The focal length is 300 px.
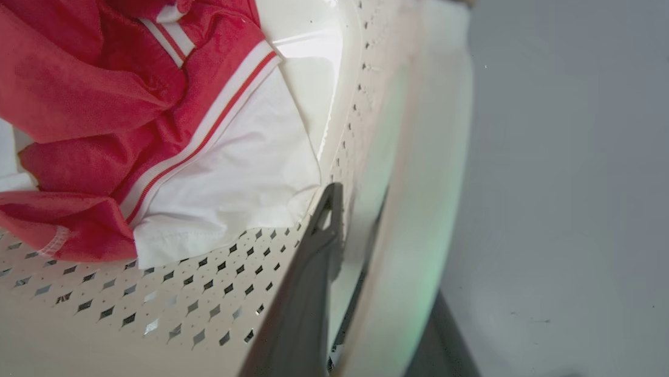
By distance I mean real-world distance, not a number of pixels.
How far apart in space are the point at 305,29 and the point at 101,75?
4.92 inches

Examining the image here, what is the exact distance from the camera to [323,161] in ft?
0.733

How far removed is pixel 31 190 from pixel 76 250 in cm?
4.3

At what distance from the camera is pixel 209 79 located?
8.02 inches

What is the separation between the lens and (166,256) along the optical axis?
0.204m

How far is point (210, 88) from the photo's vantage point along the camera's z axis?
0.669ft

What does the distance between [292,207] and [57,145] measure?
144mm

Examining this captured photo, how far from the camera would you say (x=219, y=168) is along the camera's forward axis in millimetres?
216

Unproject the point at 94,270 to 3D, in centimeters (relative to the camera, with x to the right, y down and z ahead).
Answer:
(-14.7, 5.0, 19.1)

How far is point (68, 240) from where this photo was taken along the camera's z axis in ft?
0.580

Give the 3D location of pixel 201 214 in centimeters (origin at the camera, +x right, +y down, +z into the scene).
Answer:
(-9.3, 1.8, 21.5)

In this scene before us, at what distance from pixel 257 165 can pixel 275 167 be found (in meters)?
0.012

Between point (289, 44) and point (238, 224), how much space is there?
0.437ft

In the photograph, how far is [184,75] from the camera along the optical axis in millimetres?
206

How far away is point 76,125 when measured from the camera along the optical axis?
170mm

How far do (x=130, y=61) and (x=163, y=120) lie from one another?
0.139 feet

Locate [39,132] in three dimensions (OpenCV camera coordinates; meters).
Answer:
(-0.155, -0.029, 0.159)

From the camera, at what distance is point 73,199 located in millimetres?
182
